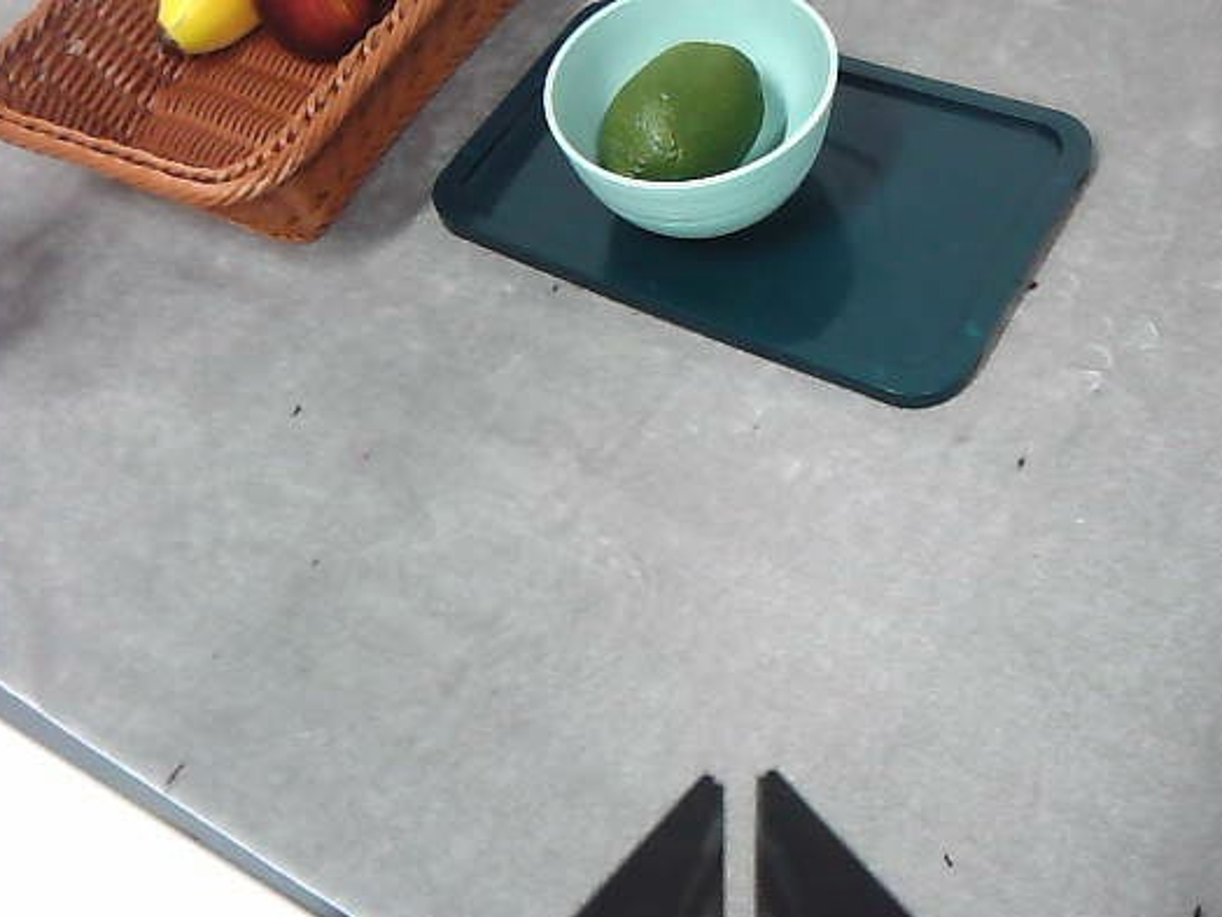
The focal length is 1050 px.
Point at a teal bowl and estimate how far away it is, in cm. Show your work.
Position in the image: (787, 36)
Edges: (546, 119), (826, 119)
Size in pixels = 826 − 546 = 280 px
Real size ≈ 11.0 cm
Distance = focal length × real size ÷ size in pixels = 1050 × 11.0 ÷ 280 = 41.2 cm
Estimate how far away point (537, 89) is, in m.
0.518
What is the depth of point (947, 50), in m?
0.501
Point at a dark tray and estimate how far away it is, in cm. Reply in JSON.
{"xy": [880, 285], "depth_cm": 43.8}
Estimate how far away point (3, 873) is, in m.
0.370
